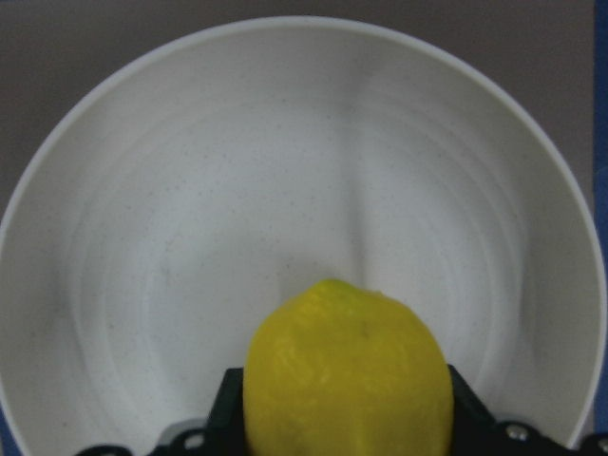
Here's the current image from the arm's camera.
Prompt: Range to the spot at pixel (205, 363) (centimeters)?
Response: 16.6

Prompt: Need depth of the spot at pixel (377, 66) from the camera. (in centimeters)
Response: 14.1

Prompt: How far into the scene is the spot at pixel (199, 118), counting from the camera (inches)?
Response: 5.9

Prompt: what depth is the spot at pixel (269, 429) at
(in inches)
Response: 4.6

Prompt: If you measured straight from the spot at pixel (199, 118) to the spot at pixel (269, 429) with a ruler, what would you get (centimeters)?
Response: 10.0

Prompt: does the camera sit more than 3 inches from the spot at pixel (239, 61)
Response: yes

